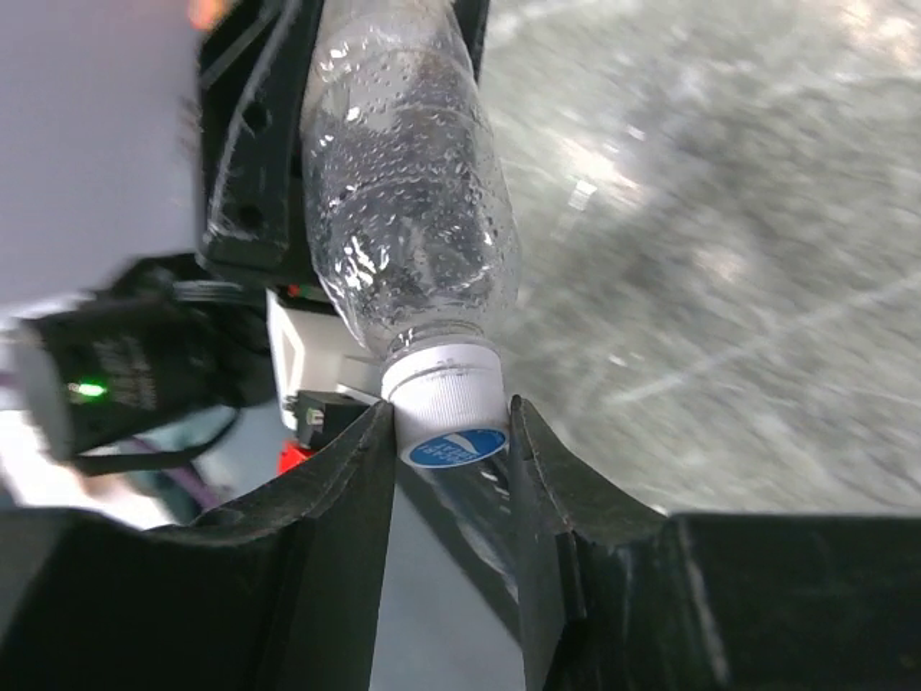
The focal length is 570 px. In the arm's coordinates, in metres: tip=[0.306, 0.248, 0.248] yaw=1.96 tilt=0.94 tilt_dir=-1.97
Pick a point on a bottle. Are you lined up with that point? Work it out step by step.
Bottle: pixel (410, 226)
Spot straight below the gripper: (759, 296)
Offset right in the image ≈ -0.012 m
Offset up in the image ≈ 0.047 m
Image right, in the arm's axes = (cos(yaw), sin(yaw)) = (cos(1.96), sin(1.96)) = (-0.379, 0.925)
Image up, in the arm's axes = (-sin(yaw), cos(yaw)) = (-0.925, -0.379)
Move = offset right * image right + offset up * image up = -0.012 * (-0.379, 0.925) + 0.047 * (-0.925, -0.379) = (-0.039, -0.029) m
New position = tip + move = (0.306, 0.248) + (-0.039, -0.029) = (0.267, 0.219) m
Length of the move = sqrt((-0.039)^2 + (-0.029)^2) = 0.049 m
Lined up (within 0.02 m)? 0.049 >= 0.02, so no
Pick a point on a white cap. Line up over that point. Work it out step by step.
White cap: pixel (446, 389)
Spot straight below the gripper: (759, 296)
Offset right in the image ≈ 0.009 m, ignoring height (the point only appears left of the landing spot because of the viewpoint)
Offset up in the image ≈ 0.011 m, ignoring height (the point only appears below the landing spot because of the viewpoint)
Image right, in the arm's axes = (cos(yaw), sin(yaw)) = (cos(1.96), sin(1.96)) = (-0.379, 0.925)
Image up, in the arm's axes = (-sin(yaw), cos(yaw)) = (-0.925, -0.379)
Move = offset right * image right + offset up * image up = 0.009 * (-0.379, 0.925) + 0.011 * (-0.925, -0.379) = (-0.014, 0.004) m
New position = tip + move = (0.306, 0.248) + (-0.014, 0.004) = (0.292, 0.252) m
Length of the move = sqrt((-0.014)^2 + 0.004^2) = 0.015 m
Lined up before moving (within 0.02 m)? 0.015 < 0.02, so yes
